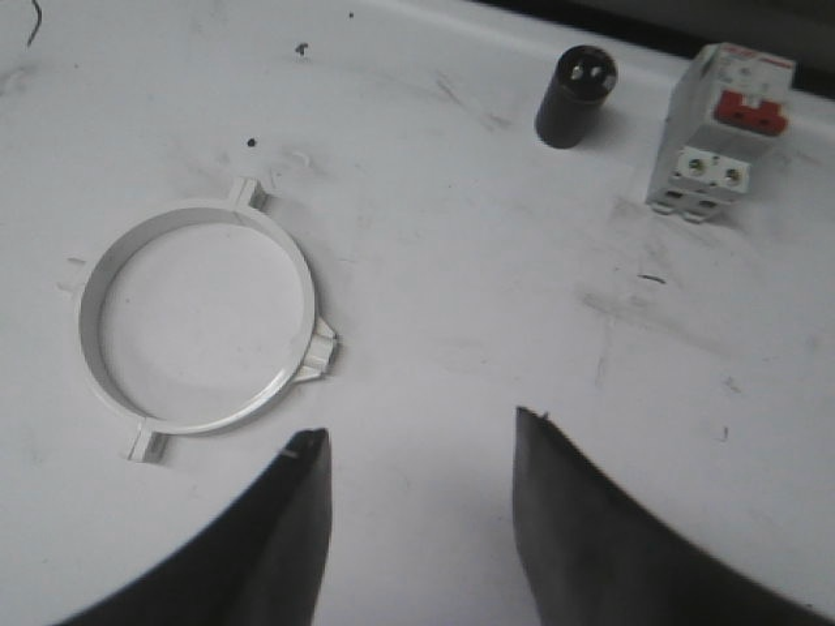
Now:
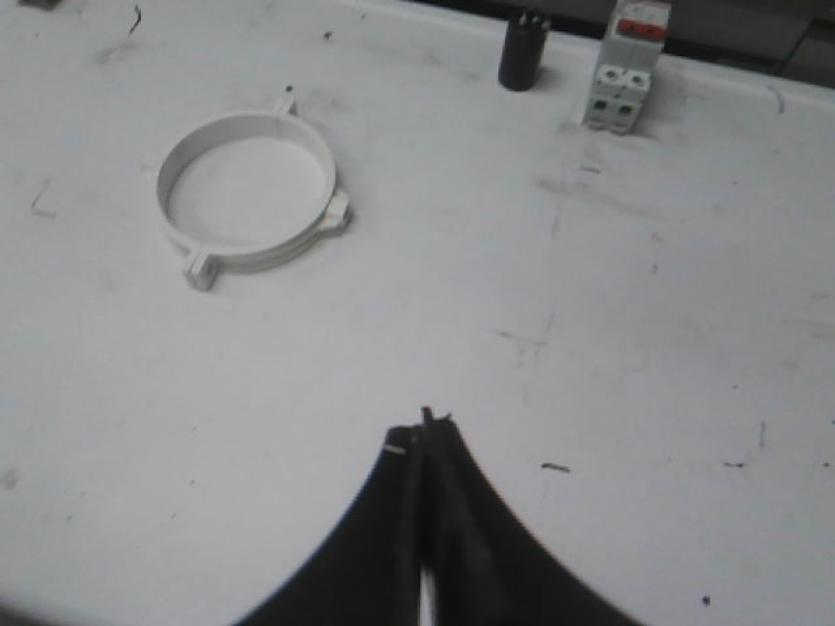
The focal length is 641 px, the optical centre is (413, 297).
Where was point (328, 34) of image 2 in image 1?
[302, 47]
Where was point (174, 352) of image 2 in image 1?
[117, 560]
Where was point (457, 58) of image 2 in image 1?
[480, 88]
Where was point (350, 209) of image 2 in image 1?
[335, 345]
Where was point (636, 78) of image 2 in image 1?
[731, 173]
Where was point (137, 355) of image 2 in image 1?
[72, 564]
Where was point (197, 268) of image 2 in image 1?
[139, 451]
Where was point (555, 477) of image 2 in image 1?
out of view
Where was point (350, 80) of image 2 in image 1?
[335, 126]
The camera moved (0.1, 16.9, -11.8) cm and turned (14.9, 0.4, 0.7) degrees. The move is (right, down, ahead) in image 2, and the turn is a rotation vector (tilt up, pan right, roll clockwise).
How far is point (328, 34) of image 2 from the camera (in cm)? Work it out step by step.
Same point in image 1: (302, 47)
Lens distortion: small
With the camera's turn undone = (302, 47) rotated by (-14.9, -0.4, -0.7) degrees = (303, 226)
Disparity in y = 226 − 34 = 192 px
Pixels from centre = 226 − 297 = -71 px
Depth = (focal length × move down − pixels from centre × move ahead) / disparity = (641 × 16.9 − (-71) × (-11.8)) / 192 = (10832.9 − 837.8) / 192 = 9995.1 / 192 = 52.1 cm
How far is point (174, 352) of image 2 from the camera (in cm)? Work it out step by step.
Same point in image 1: (117, 560)
Lens distortion: small
With the camera's turn undone = (117, 560) rotated by (-14.9, -0.4, -0.7) degrees = (68, 790)
Disparity in y = 790 − 352 = 438 px
Pixels from centre = 790 − 297 = 493 px
Depth = (focal length × move down − pixels from centre × move ahead) / disparity = (641 × 16.9 − 493 × (-11.8)) / 438 = (10832.9 − (-5817.4)) / 438 = 16650.3 / 438 = 38.0 cm
